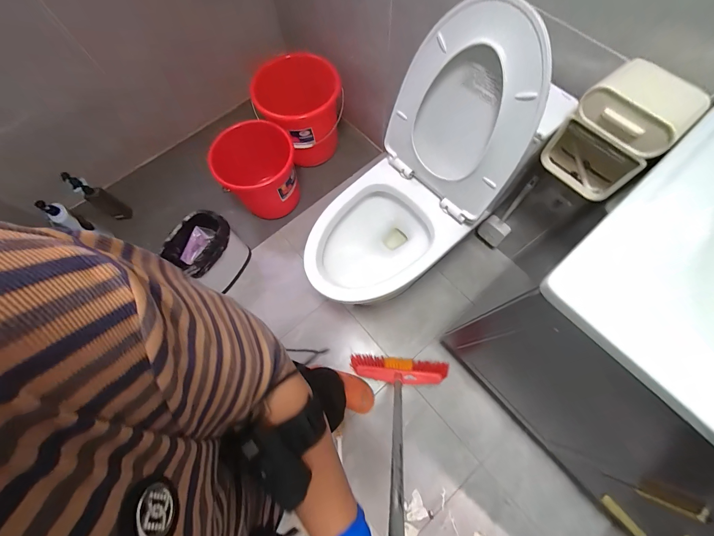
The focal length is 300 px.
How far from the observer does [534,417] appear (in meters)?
0.940

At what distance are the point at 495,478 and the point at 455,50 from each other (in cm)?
124.5

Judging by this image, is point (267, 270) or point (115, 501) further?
point (267, 270)

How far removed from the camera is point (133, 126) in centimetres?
127.5

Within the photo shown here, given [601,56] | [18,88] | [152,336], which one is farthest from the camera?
[18,88]

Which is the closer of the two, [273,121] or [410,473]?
[410,473]

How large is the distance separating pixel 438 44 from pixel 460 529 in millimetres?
1380

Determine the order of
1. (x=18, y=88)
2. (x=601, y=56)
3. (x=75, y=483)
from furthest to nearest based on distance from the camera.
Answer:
(x=18, y=88), (x=601, y=56), (x=75, y=483)

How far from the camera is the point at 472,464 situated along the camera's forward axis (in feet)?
3.376

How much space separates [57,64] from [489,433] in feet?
6.065

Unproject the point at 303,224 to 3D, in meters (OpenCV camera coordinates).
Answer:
(-0.238, -0.194, 1.336)

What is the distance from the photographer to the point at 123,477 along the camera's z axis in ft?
0.462

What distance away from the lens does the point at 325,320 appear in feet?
3.947

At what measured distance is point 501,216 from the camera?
1108 mm

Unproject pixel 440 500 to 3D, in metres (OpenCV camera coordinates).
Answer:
(0.277, 0.776, 1.003)

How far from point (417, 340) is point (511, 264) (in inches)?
19.36

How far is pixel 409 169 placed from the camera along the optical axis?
37.00 inches

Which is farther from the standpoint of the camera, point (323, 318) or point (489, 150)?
point (323, 318)

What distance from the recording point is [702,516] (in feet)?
1.546

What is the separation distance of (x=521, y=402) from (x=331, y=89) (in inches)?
51.35

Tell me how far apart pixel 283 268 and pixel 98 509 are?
1179 mm

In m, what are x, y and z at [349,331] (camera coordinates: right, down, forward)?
(-0.029, 0.250, 1.191)

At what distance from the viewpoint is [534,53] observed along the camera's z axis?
21.78 inches
